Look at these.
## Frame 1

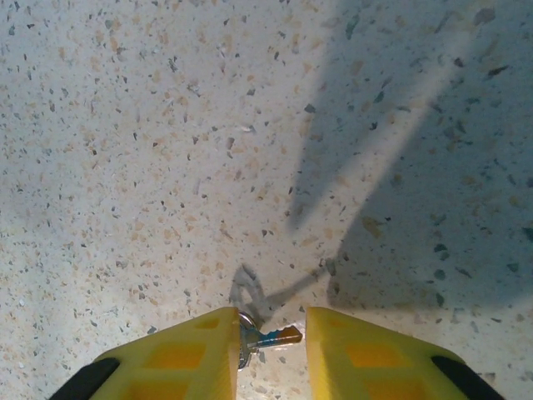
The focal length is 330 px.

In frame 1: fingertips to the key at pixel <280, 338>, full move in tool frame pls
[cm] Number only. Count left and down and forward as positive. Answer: -0.3, 1.2, 0.5
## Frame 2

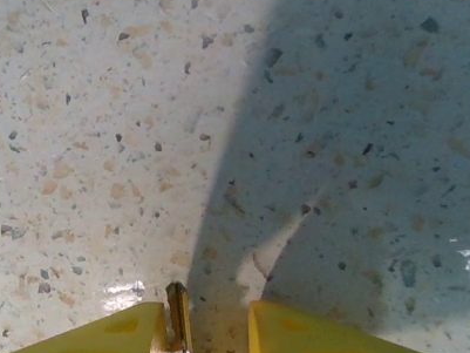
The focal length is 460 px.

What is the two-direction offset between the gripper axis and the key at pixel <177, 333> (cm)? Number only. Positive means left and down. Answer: 0.6, 0.4
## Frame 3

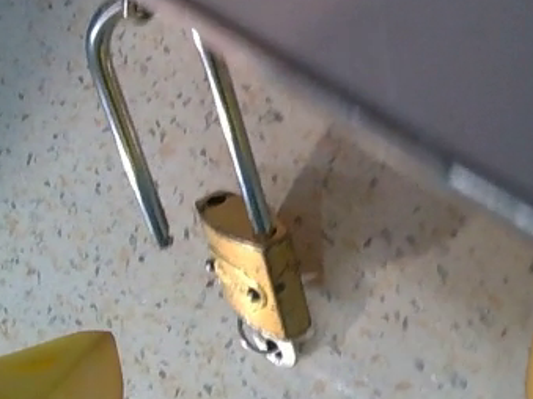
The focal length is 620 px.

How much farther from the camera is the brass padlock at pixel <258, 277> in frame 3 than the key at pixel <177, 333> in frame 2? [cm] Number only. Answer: 3.6
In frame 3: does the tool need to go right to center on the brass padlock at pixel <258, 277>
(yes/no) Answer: no
